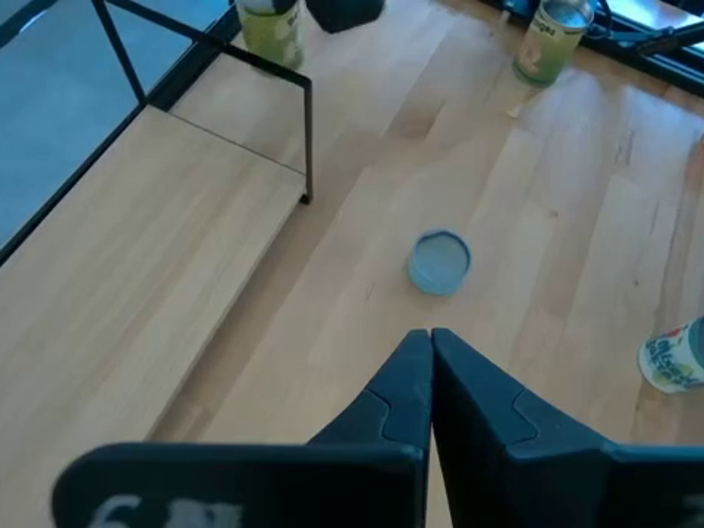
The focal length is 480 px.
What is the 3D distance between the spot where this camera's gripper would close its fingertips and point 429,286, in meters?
0.394

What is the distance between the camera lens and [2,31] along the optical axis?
172.6cm

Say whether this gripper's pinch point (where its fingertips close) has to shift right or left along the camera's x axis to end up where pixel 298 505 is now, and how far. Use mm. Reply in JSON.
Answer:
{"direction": "left", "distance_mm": 21}

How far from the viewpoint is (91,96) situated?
1641mm

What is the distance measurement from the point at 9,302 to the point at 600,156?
67.8 centimetres

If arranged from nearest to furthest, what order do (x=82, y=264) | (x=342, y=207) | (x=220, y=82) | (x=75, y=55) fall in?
(x=82, y=264) → (x=342, y=207) → (x=220, y=82) → (x=75, y=55)

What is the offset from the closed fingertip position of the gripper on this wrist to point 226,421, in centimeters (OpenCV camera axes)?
(-13.3, 12.7, 33.9)

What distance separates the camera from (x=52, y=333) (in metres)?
0.425

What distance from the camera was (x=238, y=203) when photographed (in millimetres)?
491

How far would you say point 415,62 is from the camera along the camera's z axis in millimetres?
651

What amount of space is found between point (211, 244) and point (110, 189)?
0.118 metres

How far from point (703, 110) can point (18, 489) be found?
0.912 meters

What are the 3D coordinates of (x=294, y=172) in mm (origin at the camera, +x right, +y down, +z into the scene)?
(-61, -97, 511)

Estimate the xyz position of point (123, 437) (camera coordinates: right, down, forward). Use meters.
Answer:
(-0.186, 0.142, 0.395)

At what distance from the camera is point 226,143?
1.709ft

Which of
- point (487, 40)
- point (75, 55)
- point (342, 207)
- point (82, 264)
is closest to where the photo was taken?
point (82, 264)

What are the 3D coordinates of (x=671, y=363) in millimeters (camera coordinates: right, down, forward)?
(318, 99, 450)

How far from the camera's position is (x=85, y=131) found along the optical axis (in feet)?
5.180

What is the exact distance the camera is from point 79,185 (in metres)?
0.485

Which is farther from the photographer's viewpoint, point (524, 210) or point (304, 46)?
point (304, 46)

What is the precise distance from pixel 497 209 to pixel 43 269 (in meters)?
0.477

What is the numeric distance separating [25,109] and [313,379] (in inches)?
64.67

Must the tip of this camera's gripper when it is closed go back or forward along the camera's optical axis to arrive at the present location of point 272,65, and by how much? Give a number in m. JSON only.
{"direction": "forward", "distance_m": 0.282}

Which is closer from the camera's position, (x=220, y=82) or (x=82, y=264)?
(x=82, y=264)

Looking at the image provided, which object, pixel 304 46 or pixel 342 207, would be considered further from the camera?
pixel 304 46

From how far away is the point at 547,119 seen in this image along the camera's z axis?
0.629 meters

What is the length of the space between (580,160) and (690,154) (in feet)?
0.557
